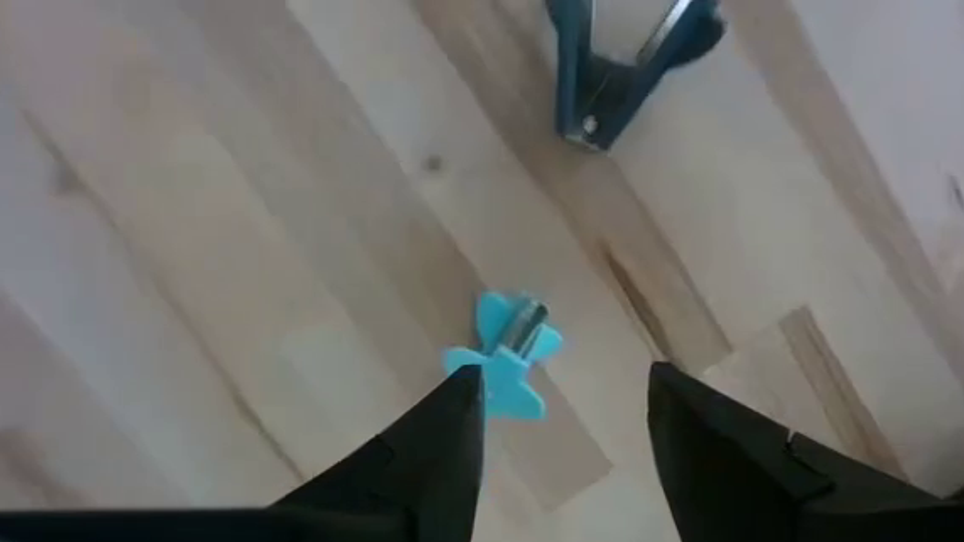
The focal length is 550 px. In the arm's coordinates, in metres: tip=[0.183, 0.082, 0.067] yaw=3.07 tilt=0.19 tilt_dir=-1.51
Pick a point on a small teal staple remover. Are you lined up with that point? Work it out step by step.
Small teal staple remover: pixel (507, 345)
Going straight down, the gripper lands at: (563, 315)
Offset right in the image ≈ -0.019 m
Offset up in the image ≈ -0.009 m
Image right, in the arm's axes = (cos(yaw), sin(yaw)) = (cos(3.07), sin(3.07)) = (-0.997, 0.072)
Image up, in the arm's axes = (-sin(yaw), cos(yaw)) = (-0.072, -0.997)
Move = offset right * image right + offset up * image up = -0.019 * (-0.997, 0.072) + (-0.009) * (-0.072, -0.997) = (0.020, 0.008) m
Target = tip + move = (0.183, 0.082) + (0.020, 0.008) = (0.203, 0.090) m
Distance to move = sqrt(0.020^2 + 0.008^2) = 0.022 m
Lined up (within 0.02 m)? 0.022 >= 0.02, so no
